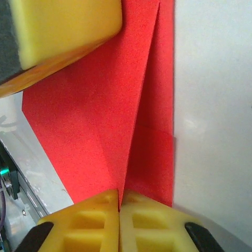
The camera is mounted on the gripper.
(1) Does the extended centerline of the gripper come within 1 cm of the sheet at (107, 120)? True or false?
Solution: false
(2) How much further along its pointing direction must the tool tip go to reach the level of the sheet at (107, 120)?
Solution: 1.6 cm forward.
